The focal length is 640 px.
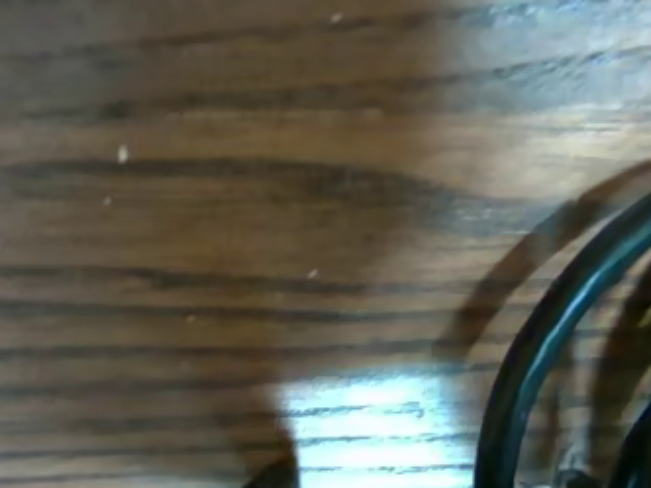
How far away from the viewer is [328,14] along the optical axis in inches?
2.84

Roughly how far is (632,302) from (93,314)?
0.072 meters

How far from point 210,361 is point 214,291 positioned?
0.035 feet

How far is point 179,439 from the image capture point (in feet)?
0.308

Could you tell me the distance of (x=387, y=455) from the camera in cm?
9.4

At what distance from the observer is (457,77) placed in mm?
74

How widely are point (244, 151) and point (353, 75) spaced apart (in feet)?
0.052

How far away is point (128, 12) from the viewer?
2.88 inches

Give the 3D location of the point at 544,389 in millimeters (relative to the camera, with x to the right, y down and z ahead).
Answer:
(32, 21, 89)

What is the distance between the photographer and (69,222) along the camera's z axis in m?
0.082

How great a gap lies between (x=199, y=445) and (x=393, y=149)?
51mm

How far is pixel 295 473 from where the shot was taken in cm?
9.3

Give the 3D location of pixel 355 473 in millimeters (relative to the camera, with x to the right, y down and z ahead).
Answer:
(5, 35, 95)

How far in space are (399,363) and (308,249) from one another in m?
0.021

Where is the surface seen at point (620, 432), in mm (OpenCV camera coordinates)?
(46, 29, 92)

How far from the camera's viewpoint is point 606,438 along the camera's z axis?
92 millimetres

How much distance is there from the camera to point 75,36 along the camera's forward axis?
74 millimetres
